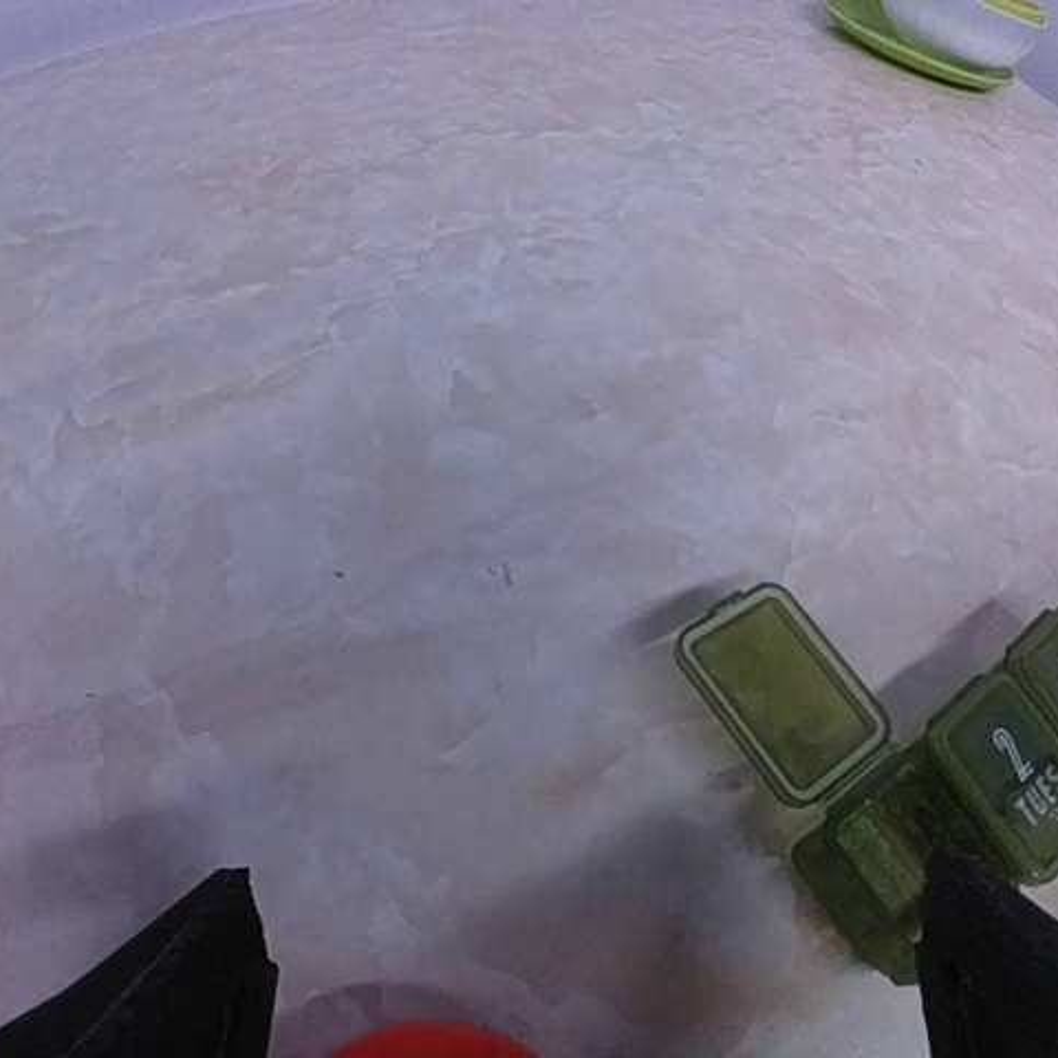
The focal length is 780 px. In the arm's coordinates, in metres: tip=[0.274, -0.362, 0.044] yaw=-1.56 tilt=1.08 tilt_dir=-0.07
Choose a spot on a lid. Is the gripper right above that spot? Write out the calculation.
Lid: at (796, 710)
Where the gripper would land: (558, 942)
Offset right in the image ≈ 0.042 m
Offset up in the image ≈ 0.040 m
Image right, in the arm's axes = (cos(yaw), sin(yaw)) = (cos(-1.56), sin(-1.56)) = (0.011, -1.000)
Image up, in the arm's axes = (-sin(yaw), cos(yaw)) = (1.000, 0.011)
Move = offset right × image right + offset up × image up = 0.042 × (0.011, -1.000) + 0.040 × (1.000, 0.011) = (0.040, -0.042) m
Goal = tip + move = (0.274, -0.362) + (0.040, -0.042) = (0.314, -0.404) m
Distance to move = √(0.040² + (-0.042)²) = 0.058 m
Lined up (within 0.02 m)? 0.058 ≥ 0.02, so no
